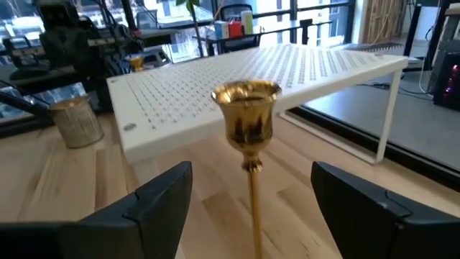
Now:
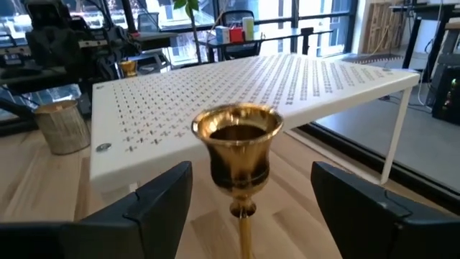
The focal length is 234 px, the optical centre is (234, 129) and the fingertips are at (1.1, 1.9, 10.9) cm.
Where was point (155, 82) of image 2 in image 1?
[164, 74]
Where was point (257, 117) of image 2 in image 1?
[261, 89]
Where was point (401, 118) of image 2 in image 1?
[393, 100]
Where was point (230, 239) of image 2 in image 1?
[239, 215]
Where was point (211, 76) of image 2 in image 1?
[216, 67]
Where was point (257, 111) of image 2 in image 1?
[261, 85]
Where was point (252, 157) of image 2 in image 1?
[259, 116]
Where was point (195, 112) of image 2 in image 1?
[205, 98]
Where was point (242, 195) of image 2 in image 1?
[251, 150]
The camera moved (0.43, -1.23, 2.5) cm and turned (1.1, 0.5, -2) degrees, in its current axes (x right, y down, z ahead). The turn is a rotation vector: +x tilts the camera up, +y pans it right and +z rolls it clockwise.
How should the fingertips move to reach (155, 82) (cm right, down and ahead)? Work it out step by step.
Same point in image 1: (164, 74)
Lens distortion: small
With the camera's turn undone = (164, 74) rotated by (-1.1, -0.5, 2) degrees = (164, 76)
Parallax in x = 164 - 155 = 9 px, too small to triangulate
Depth by eye ≈ 29.4 cm
Right of the camera = (x - centre x) × depth / focal length = (155 - 234) × 29.4 / 234 = -9.9 cm
Down from the camera = (y - centre y) × depth / focal length = (82 - 129) × 29.4 / 234 = -5.9 cm
Offset = (right, down, depth) - fingertips = (-9.9, -5.9, 29.4) - (1.1, 1.9, 10.9) = (-11.0, -7.8, 18.5) cm
Is that point where the fingertips would close? no
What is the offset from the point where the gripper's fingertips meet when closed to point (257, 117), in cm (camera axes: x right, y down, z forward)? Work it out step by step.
Same point in image 1: (261, 89)
Lens distortion: small
With the camera's turn undone = (261, 89) rotated by (-1.1, -0.5, 2) degrees = (260, 95)
Parallax in y = 95 - 117 = -22 px
Pixels from centre = 95 - 129 = -34 px
Depth = (focal length × move down - pixels from centre × move ahead) / parallax = (234 × (-1.23) - (-34) × 2.5) / (-22) = (-287.82 - (-85)) / (-22) = -202.82 / (-22) = 9.2 cm
Right of the camera = (x - centre x) × depth / focal length = (257 - 234) × 9.2 / 234 = 0.9 cm
Down from the camera = (y - centre y) × depth / focal length = (117 - 129) × 9.2 / 234 = -0.5 cm
Offset = (right, down, depth) - fingertips = (0.9, -0.5, 9.2) - (1.1, 1.9, 10.9) = (-0.2, -2.4, -1.7) cm
Is that point where the fingertips would close? no
